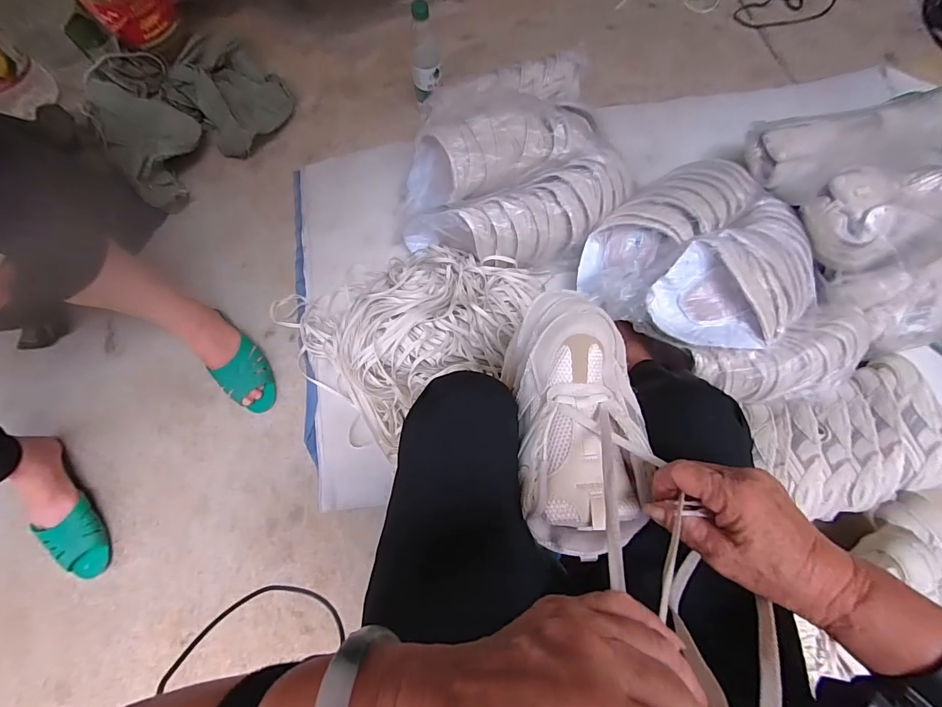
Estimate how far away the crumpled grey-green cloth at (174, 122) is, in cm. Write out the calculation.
Edge pixels: (110, 157), (243, 49)
Physical size ~ 37.5 cm
Apparent size = sqrt((243 - 110)**2 + (157 - 49)**2) = 171 px
Focal length ~ 420 px
Depth = focal length * physical size / apparent size = 420 * 37.5 / 171 = 92.1 cm
